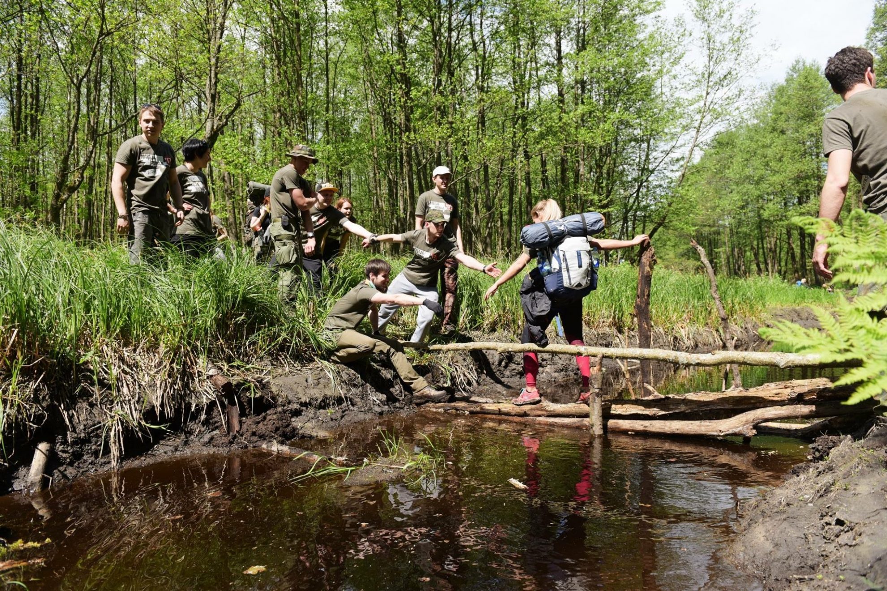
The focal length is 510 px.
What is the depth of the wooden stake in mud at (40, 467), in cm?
341.8
